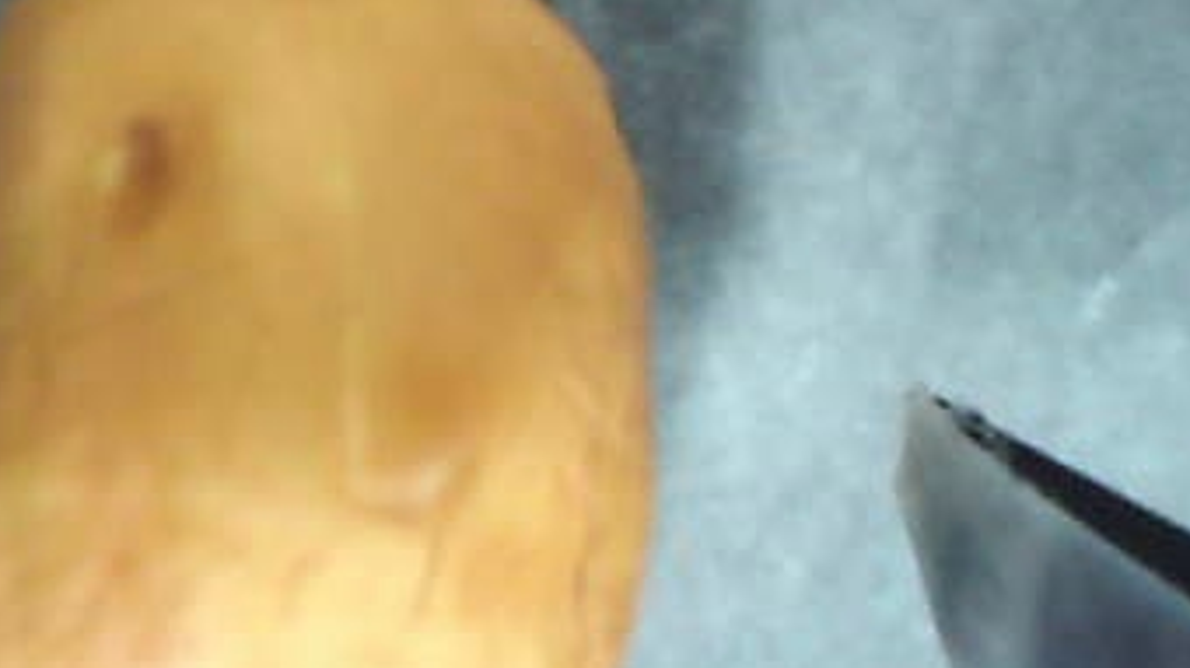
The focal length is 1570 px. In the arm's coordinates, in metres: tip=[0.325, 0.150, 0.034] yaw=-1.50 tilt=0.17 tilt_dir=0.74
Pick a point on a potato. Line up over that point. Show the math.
Potato: pixel (285, 410)
Going straight down, the gripper lands at: (390, 429)
Error right in the image ≈ -0.004 m
Error up in the image ≈ 0.015 m
Image right, in the arm's axes = (cos(yaw), sin(yaw)) = (cos(-1.50), sin(-1.50)) = (0.071, -0.997)
Image up, in the arm's axes = (-sin(yaw), cos(yaw)) = (0.997, 0.071)
Move = error right * image right + error up * image up = -0.004 * (0.071, -0.997) + 0.015 * (0.997, 0.071) = (0.015, 0.005) m
Goal = tip + move = (0.325, 0.150) + (0.015, 0.005) = (0.340, 0.155) m
Distance to move = sqrt(0.015^2 + 0.005^2) = 0.016 m
Lined up before the move (within 0.02 m)? 0.016 < 0.02, so yes
